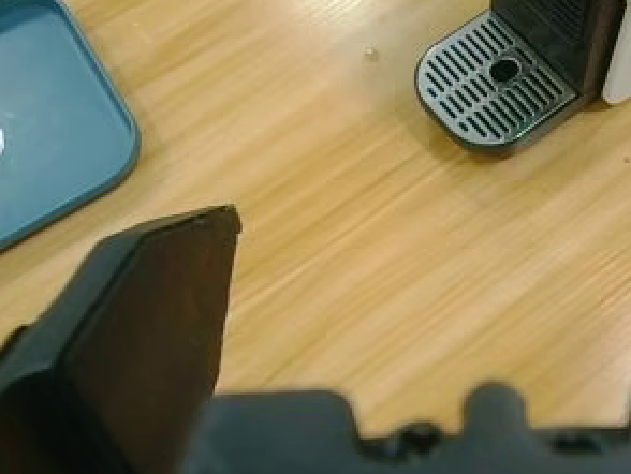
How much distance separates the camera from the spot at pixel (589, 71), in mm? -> 337 millimetres
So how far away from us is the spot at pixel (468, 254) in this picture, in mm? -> 361 millimetres
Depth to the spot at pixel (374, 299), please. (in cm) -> 36.4 centimetres
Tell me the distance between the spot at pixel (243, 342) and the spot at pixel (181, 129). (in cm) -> 14.6 centimetres
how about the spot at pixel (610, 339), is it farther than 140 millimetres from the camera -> yep
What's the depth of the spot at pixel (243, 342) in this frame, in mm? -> 372 millimetres
